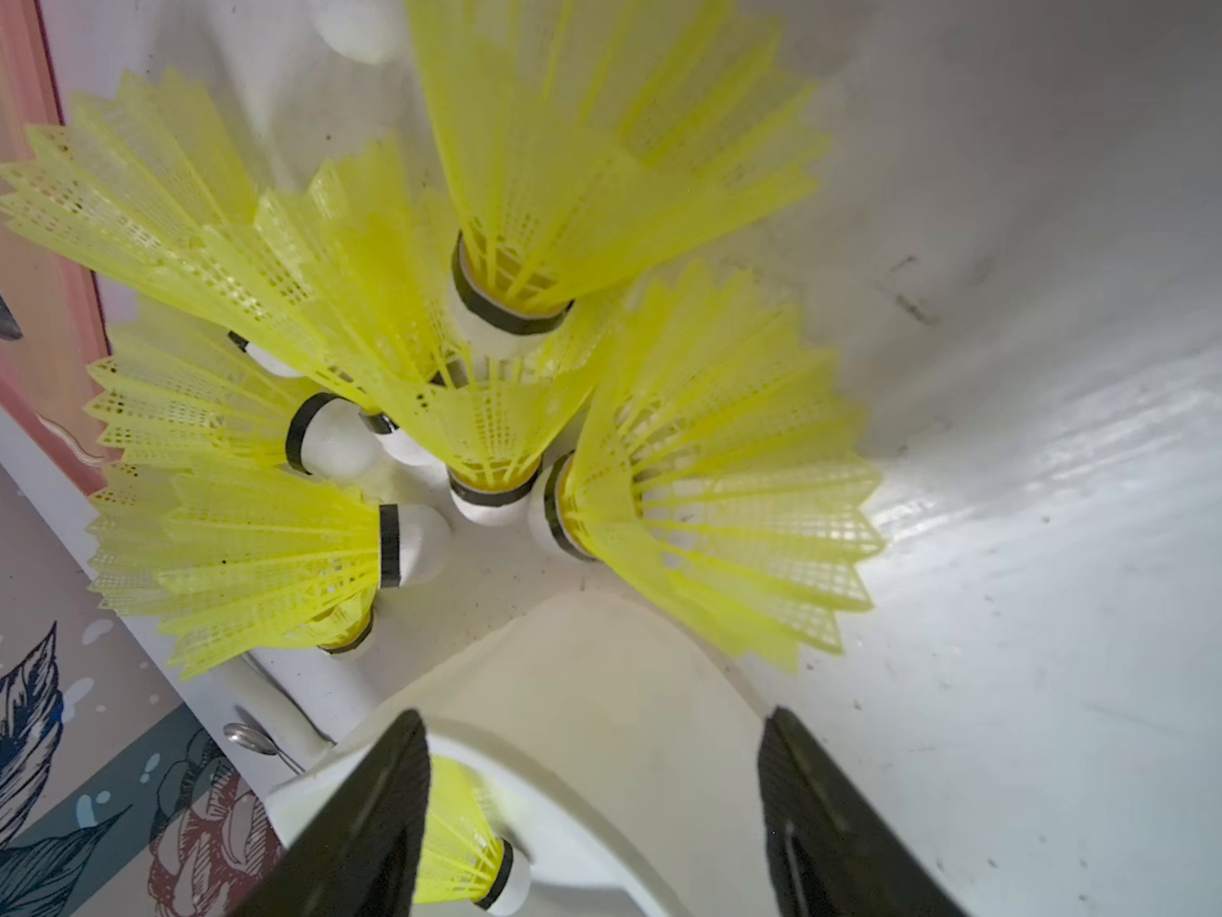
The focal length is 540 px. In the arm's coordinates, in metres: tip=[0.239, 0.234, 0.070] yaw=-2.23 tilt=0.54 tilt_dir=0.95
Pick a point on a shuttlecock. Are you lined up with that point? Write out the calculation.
Shuttlecock: at (713, 487)
Where the gripper would land: (709, 535)
Gap right in the picture: about 0.003 m
Gap up in the picture: about 0.022 m
Picture right, in the arm's axes = (cos(yaw), sin(yaw)) = (cos(-2.23), sin(-2.23)) = (-0.612, -0.790)
Picture up, in the arm's axes = (-sin(yaw), cos(yaw)) = (0.790, -0.612)
Move = gap right * picture right + gap up * picture up = 0.003 * (-0.612, -0.790) + 0.022 * (0.790, -0.612) = (0.016, -0.016) m
New position = tip + move = (0.239, 0.234) + (0.016, -0.016) = (0.255, 0.218) m
Distance to move = sqrt(0.016^2 + (-0.016)^2) = 0.023 m
Lined up (within 0.02 m)? 0.023 >= 0.02, so no
